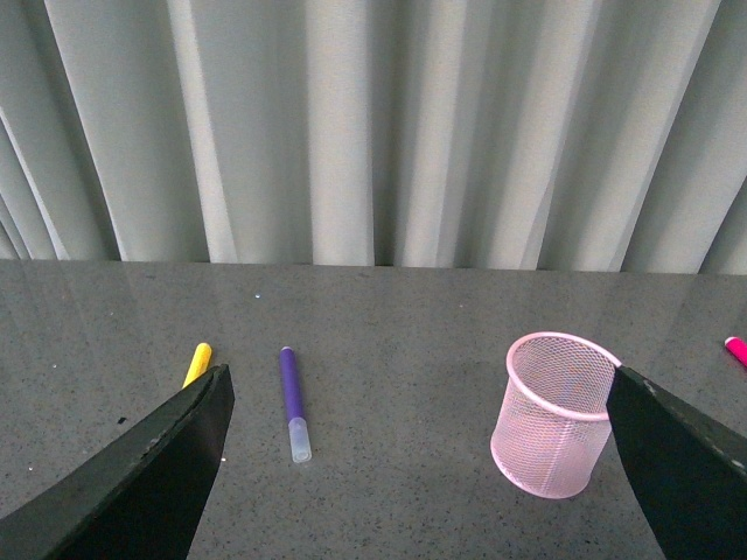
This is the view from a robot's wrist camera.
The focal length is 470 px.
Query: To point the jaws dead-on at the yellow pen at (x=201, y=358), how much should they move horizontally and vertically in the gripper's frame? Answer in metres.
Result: Move 0.180 metres to the left and 0.225 metres down.
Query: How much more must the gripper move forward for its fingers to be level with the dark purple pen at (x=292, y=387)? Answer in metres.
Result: About 0.252 metres, forward only.
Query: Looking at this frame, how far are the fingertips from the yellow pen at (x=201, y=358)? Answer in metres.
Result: About 0.407 metres.
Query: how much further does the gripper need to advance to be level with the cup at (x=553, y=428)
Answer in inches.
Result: I'd say 5.9 inches.
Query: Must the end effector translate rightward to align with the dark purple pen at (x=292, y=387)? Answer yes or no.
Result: No
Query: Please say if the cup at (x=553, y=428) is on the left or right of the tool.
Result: Hmm, right.
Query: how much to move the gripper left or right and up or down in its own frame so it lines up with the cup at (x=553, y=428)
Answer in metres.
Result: In gripper coordinates, pointing the fingers straight at the cup at (x=553, y=428) calls for a shift of 0.115 metres to the right and 0.173 metres down.
